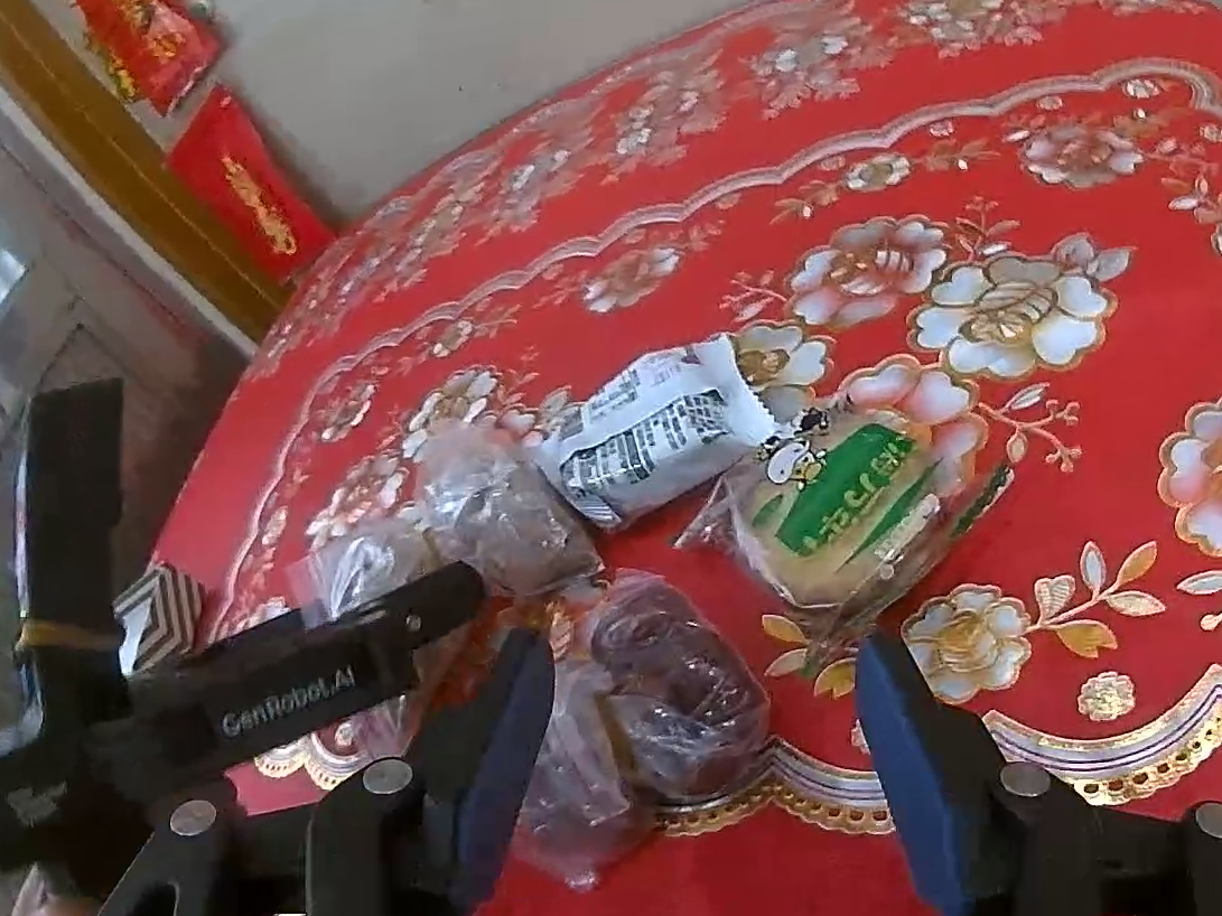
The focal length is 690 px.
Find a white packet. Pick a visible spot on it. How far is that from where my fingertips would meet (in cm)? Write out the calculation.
Where the fingertips would meet: pixel (707, 673), depth ≈ 12.9 cm
White packet: pixel (682, 410), depth ≈ 20.1 cm
Forward = object depth - fingertip depth = 20.1 - 12.9 = 7.2 cm
Right of the fingertips ≈ -0.7 cm
Down from the fingertips ≈ -5.8 cm
Distance = sqrt(forward^2 + right^2 + down^2) = sqrt(7.2^2 + (-0.7)^2 + (-5.8)^2) = 9.3 cm
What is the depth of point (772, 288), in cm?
24.8
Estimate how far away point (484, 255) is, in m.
0.402
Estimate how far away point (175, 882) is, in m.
0.050
